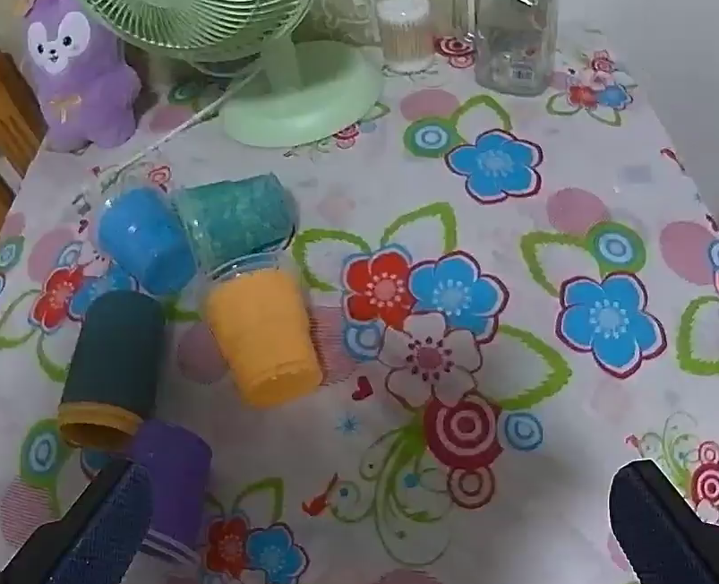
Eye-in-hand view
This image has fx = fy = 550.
Input: How much distance separates the camera from the spot at pixel column 185, row 315?
[A] 28.6 cm
[B] 42.4 cm
Output: B
Input: From the spot at pixel column 185, row 315, how far is the spot at pixel column 546, row 541?
[A] 31.0 cm
[B] 55.8 cm
Output: A
Input: Would you say the spot at pixel column 454, row 270 lies more than 20 cm from where the camera is?
[A] No
[B] Yes
Output: B
Input: Q: distance between the spot at pixel column 499, row 254 and the spot at pixel column 407, row 51?
[A] 14.8 cm
[B] 27.0 cm
Output: B
Input: By how much does the camera's distance to the spot at pixel column 4, row 476 exceed its distance to the spot at pixel column 546, row 541?
[A] 7.8 cm
[B] 11.8 cm
Output: A
Input: Would the spot at pixel column 407, row 51 be farther from the viewpoint than the spot at pixel column 193, row 5?
[A] No
[B] Yes
Output: B
Input: How much is the distance from the spot at pixel column 454, row 270 to the spot at pixel column 193, row 5?
[A] 15.3 cm
[B] 27.8 cm
Output: B
